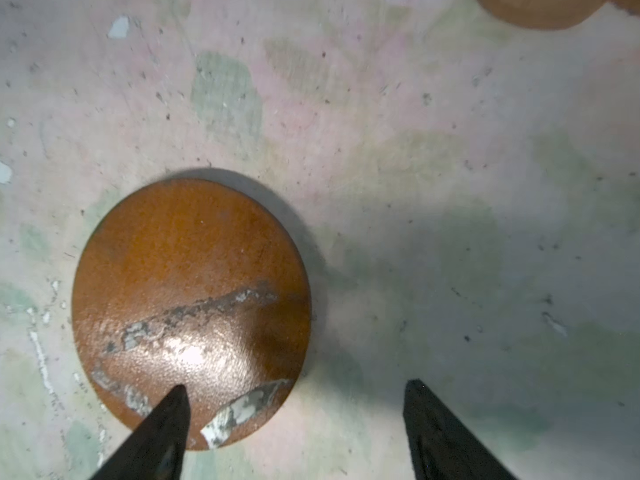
The brown disc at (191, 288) sits 5 in from the camera.
